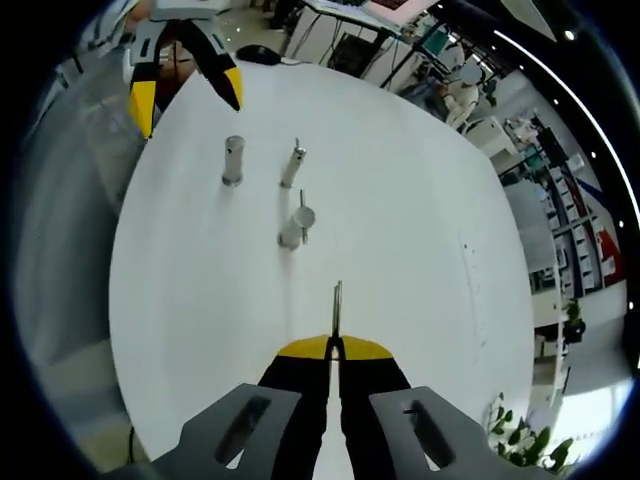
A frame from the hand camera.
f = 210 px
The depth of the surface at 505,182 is 275.5 centimetres.
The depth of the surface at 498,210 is 57.7 centimetres.
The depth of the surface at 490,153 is 237.5 centimetres.
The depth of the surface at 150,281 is 15.7 centimetres.
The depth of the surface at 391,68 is 136.0 centimetres.
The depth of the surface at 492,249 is 45.6 centimetres.
